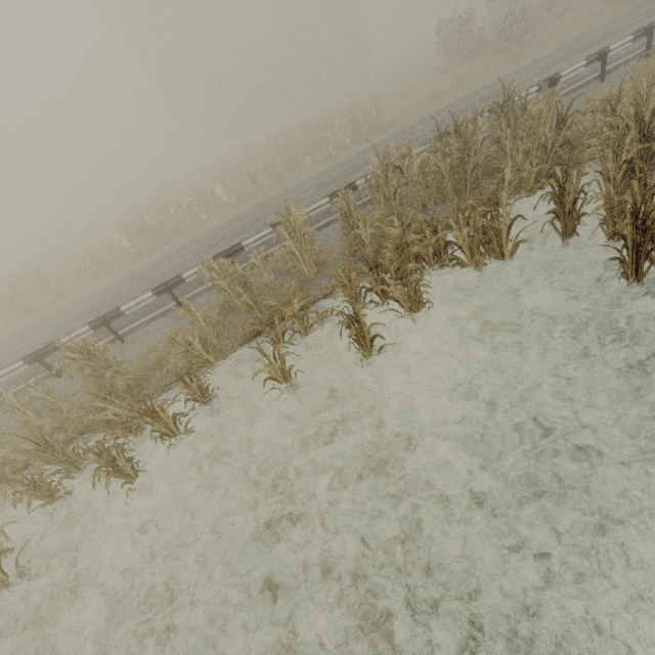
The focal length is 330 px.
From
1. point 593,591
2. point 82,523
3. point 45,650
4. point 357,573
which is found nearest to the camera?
point 593,591

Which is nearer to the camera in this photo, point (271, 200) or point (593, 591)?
point (593, 591)

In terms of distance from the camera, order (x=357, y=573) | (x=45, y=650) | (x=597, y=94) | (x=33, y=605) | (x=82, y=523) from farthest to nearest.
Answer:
(x=597, y=94), (x=82, y=523), (x=33, y=605), (x=45, y=650), (x=357, y=573)

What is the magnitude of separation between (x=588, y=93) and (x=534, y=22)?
71.1 ft

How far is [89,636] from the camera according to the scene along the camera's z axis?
459 centimetres

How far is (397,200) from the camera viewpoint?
8.59 metres

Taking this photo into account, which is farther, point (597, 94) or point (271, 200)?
point (271, 200)

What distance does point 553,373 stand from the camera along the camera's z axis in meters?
4.78

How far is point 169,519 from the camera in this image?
5.54m

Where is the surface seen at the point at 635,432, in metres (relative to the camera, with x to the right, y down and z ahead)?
(3.58, 1.22, 3.81)

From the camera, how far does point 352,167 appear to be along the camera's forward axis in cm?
1424

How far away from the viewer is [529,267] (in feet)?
21.5

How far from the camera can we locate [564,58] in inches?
579

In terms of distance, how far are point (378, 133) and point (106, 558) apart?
69.1ft

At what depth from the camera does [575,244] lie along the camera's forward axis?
6414 millimetres

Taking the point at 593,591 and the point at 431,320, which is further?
the point at 431,320

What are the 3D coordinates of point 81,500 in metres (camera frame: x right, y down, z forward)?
(-4.99, 3.52, 6.64)

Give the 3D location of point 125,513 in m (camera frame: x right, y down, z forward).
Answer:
(-3.70, 3.40, 5.99)
